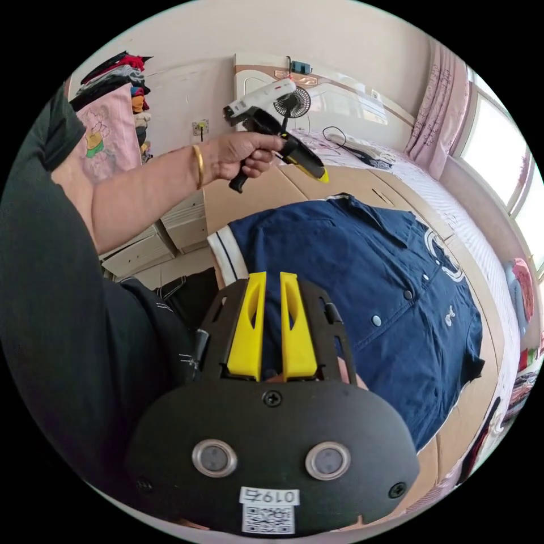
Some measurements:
Checking: how far is the spot at (366,259) from my camera right now?

44.5 cm

i need the depth for the spot at (192,219)

135.2 cm

Out of the spot at (158,236) and the spot at (403,345), which one is the farther away?

the spot at (158,236)

Quick check: how far is the spot at (270,218) from the spot at (403,345)?

54.4 cm

Is the distance from the camera to the spot at (253,213) smaller than the distance from the camera to the spot at (392,285)? Yes or no?

no

How much distance separates the camera from the spot at (270,218)?

49.7 cm

